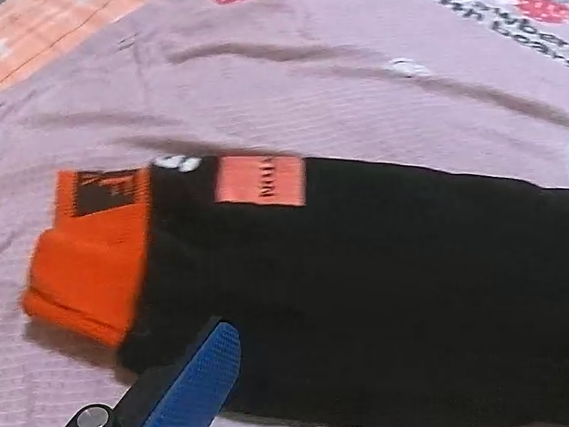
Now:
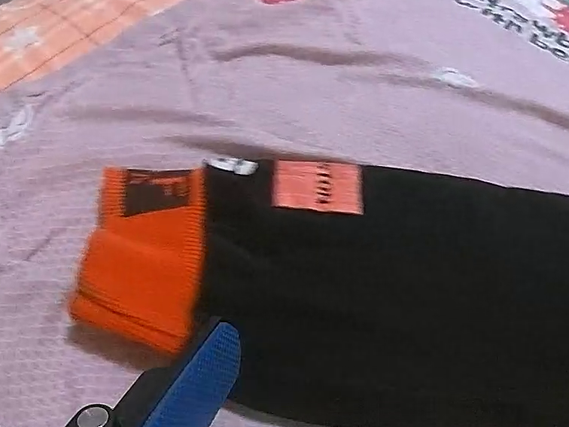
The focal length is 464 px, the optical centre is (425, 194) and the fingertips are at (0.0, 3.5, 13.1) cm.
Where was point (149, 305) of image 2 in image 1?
[97, 300]
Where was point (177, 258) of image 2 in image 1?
[123, 255]
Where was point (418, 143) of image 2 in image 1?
[368, 134]
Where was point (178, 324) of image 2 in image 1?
[123, 319]
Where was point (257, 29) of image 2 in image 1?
[211, 30]
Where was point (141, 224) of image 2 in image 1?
[89, 223]
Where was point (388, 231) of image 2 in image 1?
[332, 222]
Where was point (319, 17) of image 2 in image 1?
[273, 15]
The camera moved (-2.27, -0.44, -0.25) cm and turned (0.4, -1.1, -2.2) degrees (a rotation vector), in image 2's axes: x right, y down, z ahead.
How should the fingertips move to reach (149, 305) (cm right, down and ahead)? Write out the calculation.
In image 1: (97, 300)
Lens distortion: too large to triangulate
Estimated depth ~ 14.2 cm
Right of the camera ~ -9.9 cm
Down from the camera ~ 4.0 cm
From the fingertips = (right, down, depth) - fingertips = (-9.9, 4.0, 14.2) - (0.0, 3.5, 13.1) = (-9.9, 0.5, 1.1) cm
Between the fingers? no
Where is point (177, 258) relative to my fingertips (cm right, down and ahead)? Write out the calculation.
In image 1: (123, 255)
Lens distortion: too large to triangulate
Estimated depth ~ 16.0 cm
Right of the camera ~ -9.6 cm
Down from the camera ~ 2.5 cm
From the fingertips = (right, down, depth) - fingertips = (-9.6, 2.5, 16.0) - (0.0, 3.5, 13.1) = (-9.6, -1.0, 2.9) cm
Between the fingers? no
